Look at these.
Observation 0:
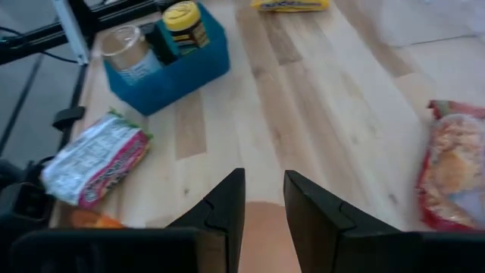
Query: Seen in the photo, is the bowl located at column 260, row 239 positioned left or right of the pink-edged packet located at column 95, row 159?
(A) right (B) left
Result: (A)
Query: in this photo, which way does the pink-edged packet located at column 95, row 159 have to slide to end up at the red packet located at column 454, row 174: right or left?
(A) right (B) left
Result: (A)
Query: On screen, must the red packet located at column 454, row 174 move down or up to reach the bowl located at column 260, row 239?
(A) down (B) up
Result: (A)
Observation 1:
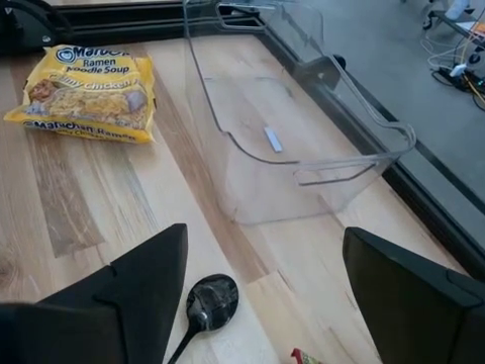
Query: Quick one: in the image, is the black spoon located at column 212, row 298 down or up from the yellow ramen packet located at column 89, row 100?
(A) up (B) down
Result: (B)
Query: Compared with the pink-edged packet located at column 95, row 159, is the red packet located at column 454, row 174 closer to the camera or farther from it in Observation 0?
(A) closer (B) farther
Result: (A)
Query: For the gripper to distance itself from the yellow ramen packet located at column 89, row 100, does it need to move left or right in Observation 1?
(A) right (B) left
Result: (A)
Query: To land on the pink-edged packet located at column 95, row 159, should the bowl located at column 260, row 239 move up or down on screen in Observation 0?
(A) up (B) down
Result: (A)
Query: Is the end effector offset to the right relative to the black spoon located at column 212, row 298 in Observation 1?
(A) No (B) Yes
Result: (B)
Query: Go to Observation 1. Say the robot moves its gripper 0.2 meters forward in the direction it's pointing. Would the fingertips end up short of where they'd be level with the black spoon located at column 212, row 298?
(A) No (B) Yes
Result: (A)
